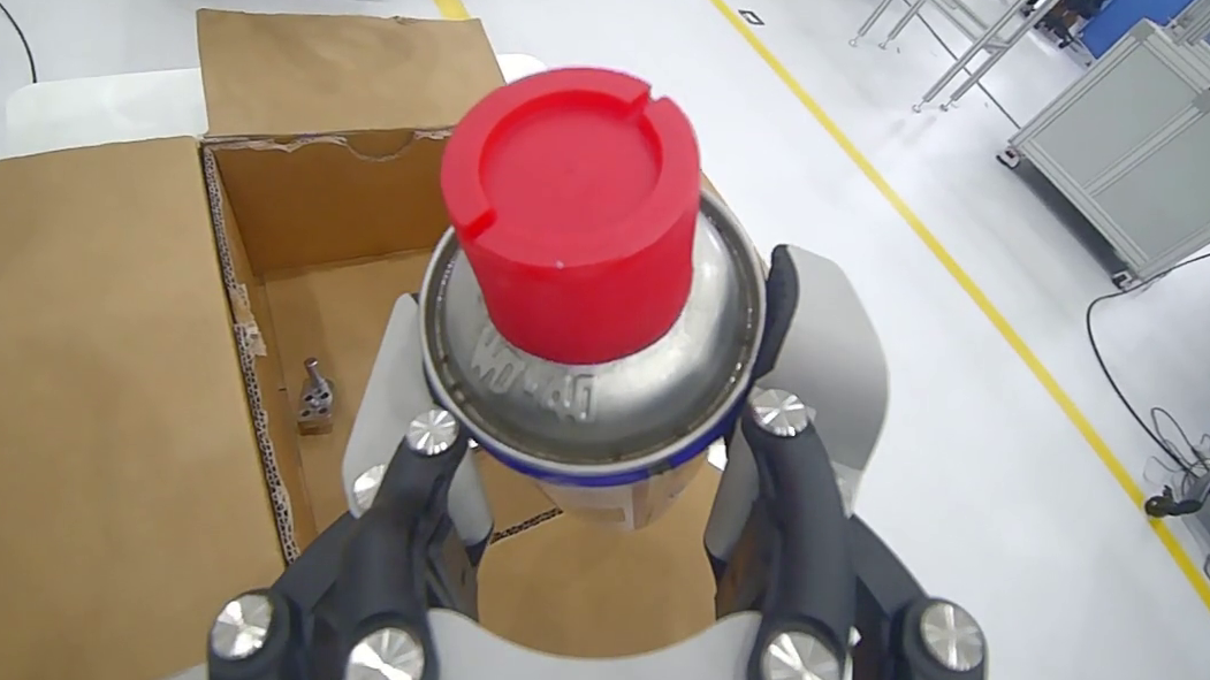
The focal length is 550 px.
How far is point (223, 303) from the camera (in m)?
0.296
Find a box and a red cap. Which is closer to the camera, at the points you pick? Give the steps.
Box: pixel (151, 292), depth ≈ 28.6 cm
Red cap: pixel (570, 178), depth ≈ 7.7 cm
Comparison: 7.7 < 28.6
Closer: red cap
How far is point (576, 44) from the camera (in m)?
1.980
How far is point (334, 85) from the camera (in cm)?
40.4
